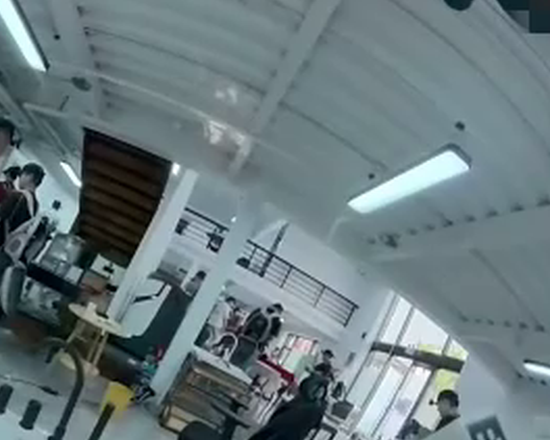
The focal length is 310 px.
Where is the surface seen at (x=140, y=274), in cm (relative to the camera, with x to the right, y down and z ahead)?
(-147.9, 55.8, 335.6)

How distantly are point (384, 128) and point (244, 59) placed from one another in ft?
3.256

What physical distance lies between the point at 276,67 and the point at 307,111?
1.350 ft

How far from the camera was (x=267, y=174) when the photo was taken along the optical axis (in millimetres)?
3574

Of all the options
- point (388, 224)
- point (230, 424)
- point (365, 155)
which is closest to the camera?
point (230, 424)

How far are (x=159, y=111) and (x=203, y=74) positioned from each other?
0.862m

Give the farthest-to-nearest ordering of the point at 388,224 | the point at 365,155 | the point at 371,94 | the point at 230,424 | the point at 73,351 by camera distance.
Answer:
the point at 388,224 → the point at 365,155 → the point at 371,94 → the point at 230,424 → the point at 73,351

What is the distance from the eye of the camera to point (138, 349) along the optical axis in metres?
3.052

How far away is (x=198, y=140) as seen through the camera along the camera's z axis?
11.277ft

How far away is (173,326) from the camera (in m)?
3.269

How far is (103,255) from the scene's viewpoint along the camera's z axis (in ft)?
11.737

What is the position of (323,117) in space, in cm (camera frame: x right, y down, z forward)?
(36.6, -72.8, 251.2)

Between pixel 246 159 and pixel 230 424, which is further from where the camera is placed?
pixel 246 159

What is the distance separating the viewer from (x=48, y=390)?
62.16 inches

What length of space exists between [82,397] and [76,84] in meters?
2.666

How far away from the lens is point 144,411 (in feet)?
7.527

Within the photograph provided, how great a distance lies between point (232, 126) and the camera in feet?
9.268

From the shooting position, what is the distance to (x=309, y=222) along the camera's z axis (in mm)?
3691

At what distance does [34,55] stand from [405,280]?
4.251m

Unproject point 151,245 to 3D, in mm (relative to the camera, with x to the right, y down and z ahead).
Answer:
(-1337, 227, 3384)

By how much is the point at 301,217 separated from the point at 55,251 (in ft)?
9.774

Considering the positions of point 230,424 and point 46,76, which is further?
point 46,76

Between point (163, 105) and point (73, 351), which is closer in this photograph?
point (73, 351)
